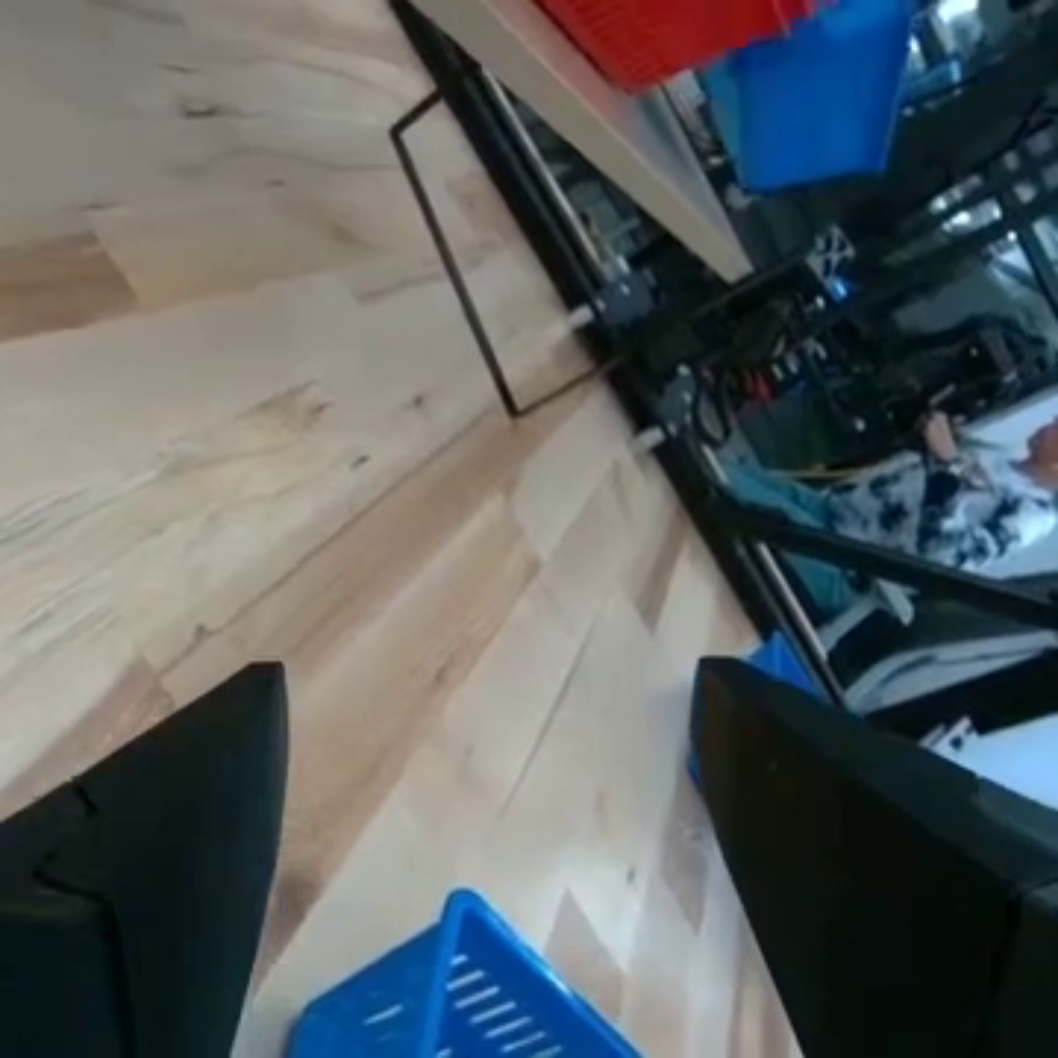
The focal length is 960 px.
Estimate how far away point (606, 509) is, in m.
0.620
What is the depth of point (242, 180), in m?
0.416
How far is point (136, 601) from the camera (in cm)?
26.4
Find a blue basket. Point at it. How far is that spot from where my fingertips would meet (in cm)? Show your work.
Where the fingertips would meet: pixel (491, 705), depth: about 11.0 cm
Blue basket: pixel (800, 89), depth: about 39.7 cm
Forward = object depth - fingertip depth = 39.7 - 11.0 = 28.7 cm
Right of the fingertips: about 15.7 cm
Down from the fingertips: about -20.8 cm
Total distance = sqrt(forward^2 + right^2 + down^2) = sqrt(28.7^2 + 15.7^2 + (-20.8)^2) = 38.8 cm
